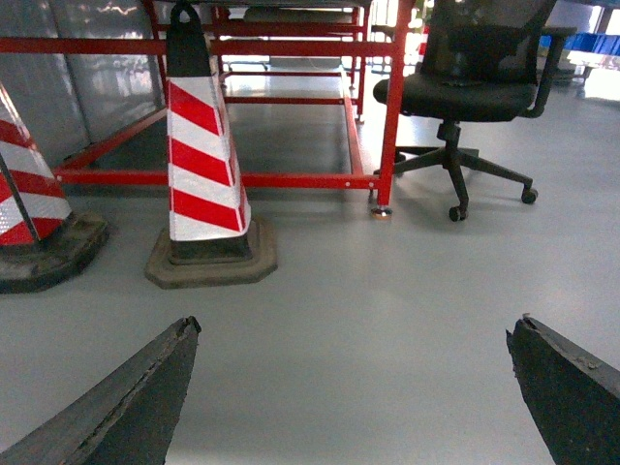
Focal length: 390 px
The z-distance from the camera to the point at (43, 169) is 1083 mm.
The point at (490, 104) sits 1162 mm from the camera.
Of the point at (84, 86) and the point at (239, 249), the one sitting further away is the point at (84, 86).
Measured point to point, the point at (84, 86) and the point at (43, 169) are 915 mm apart.
